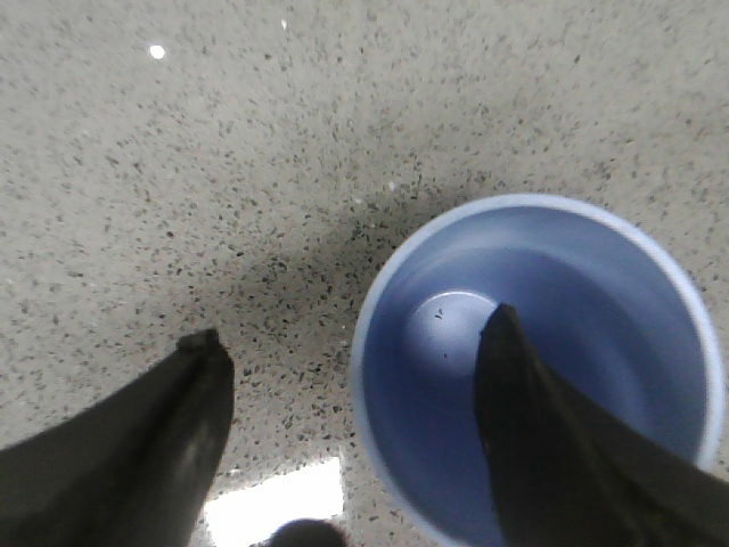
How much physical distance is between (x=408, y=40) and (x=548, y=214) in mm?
143

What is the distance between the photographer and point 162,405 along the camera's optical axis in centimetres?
8.5

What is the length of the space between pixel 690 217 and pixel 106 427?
0.230 metres

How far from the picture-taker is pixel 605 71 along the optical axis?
0.241m

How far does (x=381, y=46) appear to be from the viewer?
0.246 metres

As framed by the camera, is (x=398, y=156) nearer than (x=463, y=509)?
No

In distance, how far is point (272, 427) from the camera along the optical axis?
0.221 metres

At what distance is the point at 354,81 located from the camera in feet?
0.799

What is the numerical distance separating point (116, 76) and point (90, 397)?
13.6cm

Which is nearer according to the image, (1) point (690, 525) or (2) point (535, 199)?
(1) point (690, 525)

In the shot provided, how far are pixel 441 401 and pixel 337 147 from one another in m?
0.113

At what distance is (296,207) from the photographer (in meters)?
0.235

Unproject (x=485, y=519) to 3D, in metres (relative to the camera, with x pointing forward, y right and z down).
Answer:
(0.126, 0.027, 0.061)

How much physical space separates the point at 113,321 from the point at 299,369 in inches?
3.09

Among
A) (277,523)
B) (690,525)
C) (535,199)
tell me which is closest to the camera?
(690,525)

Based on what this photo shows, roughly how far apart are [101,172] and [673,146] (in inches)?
9.49

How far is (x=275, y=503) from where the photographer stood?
21.6 centimetres

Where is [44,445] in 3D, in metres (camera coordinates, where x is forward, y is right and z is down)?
(0.072, -0.041, 0.025)

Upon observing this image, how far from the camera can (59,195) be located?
0.238 metres

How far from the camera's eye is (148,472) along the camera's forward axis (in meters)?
0.079

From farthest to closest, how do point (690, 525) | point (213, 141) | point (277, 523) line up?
point (213, 141)
point (277, 523)
point (690, 525)

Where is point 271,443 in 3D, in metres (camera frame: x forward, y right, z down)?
(0.220, -0.037, 0.077)

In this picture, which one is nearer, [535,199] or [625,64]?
[535,199]
